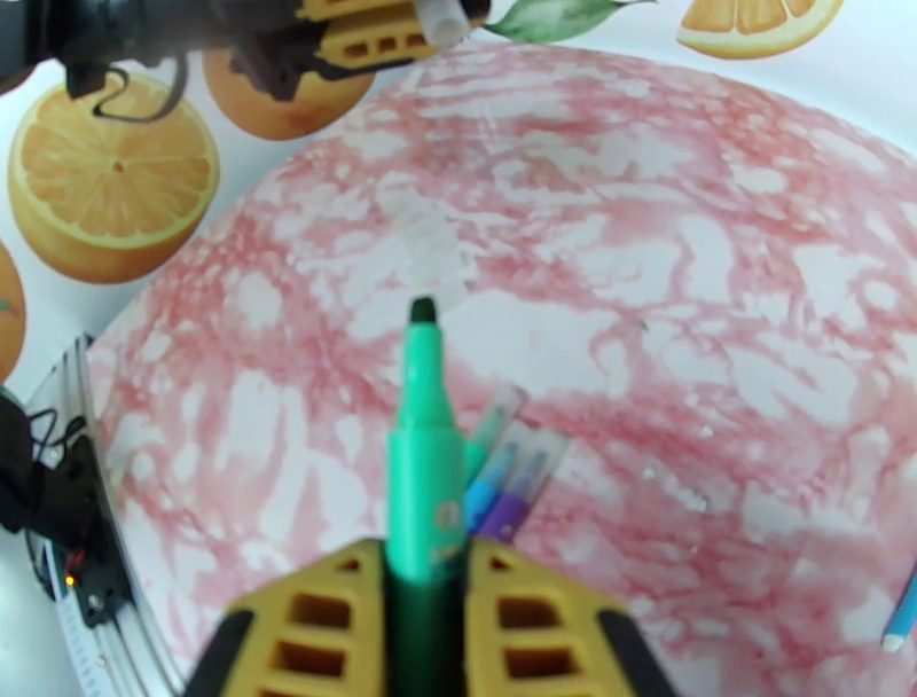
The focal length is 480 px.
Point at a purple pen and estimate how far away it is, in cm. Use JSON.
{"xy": [523, 487], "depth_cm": 21.2}
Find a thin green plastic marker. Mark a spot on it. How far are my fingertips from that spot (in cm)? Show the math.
Where the fingertips would meet: pixel (443, 568), depth: about 9.0 cm
Thin green plastic marker: pixel (428, 538), depth: about 7.7 cm
Ahead = object depth - fingertip depth = 7.7 - 9.0 = -1.3 cm
Right of the fingertips: about -0.3 cm
Down from the fingertips: about -1.3 cm
Straight-line distance = sqrt(ahead^2 + right^2 + down^2) = sqrt((-1.3)^2 + (-0.3)^2 + (-1.3)^2) = 1.9 cm
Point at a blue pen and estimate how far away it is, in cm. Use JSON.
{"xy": [481, 494], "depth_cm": 21.6}
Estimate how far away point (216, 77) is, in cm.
49.7
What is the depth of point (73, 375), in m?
0.459
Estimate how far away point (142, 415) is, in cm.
36.2
